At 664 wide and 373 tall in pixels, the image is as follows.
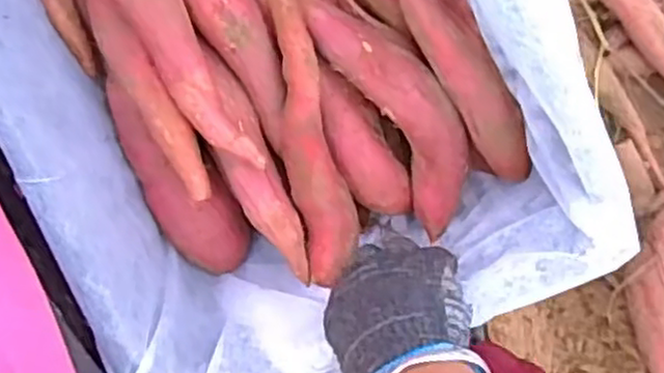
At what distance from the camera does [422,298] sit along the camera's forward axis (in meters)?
0.444

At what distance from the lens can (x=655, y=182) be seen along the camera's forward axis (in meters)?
0.878

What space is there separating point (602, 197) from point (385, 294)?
0.144 meters

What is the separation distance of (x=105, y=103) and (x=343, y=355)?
27.6 cm

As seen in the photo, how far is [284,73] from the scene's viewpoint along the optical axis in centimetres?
51.7

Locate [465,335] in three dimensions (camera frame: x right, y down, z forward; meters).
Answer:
(0.076, 0.084, 0.436)

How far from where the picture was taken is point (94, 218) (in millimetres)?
508

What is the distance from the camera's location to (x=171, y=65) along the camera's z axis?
49.6 cm

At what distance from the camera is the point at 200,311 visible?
1.888 ft

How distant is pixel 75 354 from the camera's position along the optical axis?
18.05 inches

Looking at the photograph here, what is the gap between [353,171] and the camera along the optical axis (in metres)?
0.564

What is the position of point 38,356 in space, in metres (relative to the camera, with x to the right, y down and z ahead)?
(-0.179, 0.102, 0.448)

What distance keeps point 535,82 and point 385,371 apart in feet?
0.616

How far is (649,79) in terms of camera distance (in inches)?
35.28

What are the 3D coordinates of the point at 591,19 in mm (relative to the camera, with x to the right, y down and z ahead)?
(308, -202, 866)
